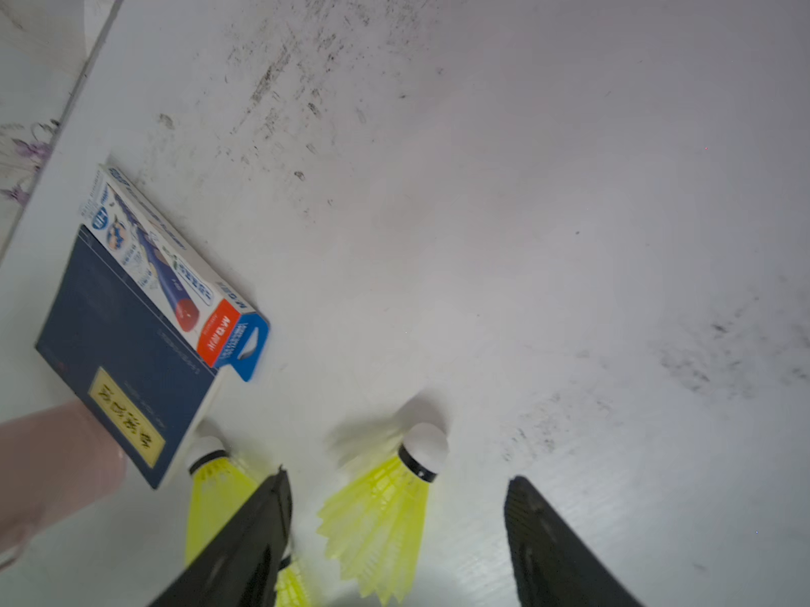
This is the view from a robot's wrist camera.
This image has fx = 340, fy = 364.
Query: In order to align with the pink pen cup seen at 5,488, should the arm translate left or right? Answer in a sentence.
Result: In the photo, the pink pen cup seen at 5,488 is found to the left of the gripper.
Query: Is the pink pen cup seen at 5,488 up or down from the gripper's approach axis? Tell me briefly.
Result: You'd move down.
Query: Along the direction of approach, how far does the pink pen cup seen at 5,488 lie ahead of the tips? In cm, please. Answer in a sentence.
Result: The approach-axis offset between the TCP and the pink pen cup seen at 5,488 is 9.7 cm.
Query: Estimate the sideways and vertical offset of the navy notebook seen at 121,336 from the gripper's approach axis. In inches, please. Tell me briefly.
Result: Move the gripper 9.0 in left and 2.6 in down.
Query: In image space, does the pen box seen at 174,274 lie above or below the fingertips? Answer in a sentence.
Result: In the image, the pen box seen at 174,274 is above the fingertips.
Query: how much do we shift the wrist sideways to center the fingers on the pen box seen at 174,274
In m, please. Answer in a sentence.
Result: The TCP must translate sideways to align with the pen box seen at 174,274, by 0.162 m left.
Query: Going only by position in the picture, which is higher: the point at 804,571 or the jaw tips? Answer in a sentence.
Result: The jaw tips are higher in the picture.
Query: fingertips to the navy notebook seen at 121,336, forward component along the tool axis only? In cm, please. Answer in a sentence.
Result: In the pointing direction, the distance still to close between the jaws and the navy notebook seen at 121,336 is 18.2 cm.
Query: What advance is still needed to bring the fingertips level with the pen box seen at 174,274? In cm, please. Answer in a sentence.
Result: Along the gripper's pointing direction, the pen box seen at 174,274 lies ahead of the fingertips by 17.3 cm.
